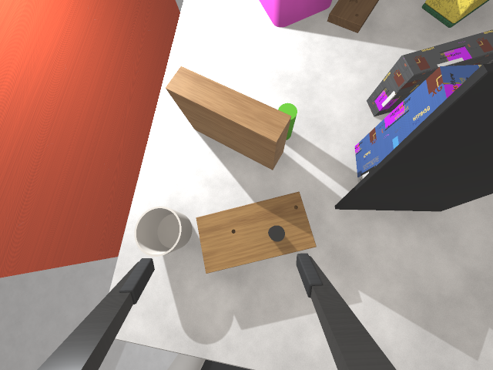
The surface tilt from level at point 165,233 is 0°.
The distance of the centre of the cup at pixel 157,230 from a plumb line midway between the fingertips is 10.0 cm.
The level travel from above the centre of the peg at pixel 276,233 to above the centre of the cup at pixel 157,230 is 13.2 cm.
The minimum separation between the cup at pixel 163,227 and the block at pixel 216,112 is 11.0 cm.
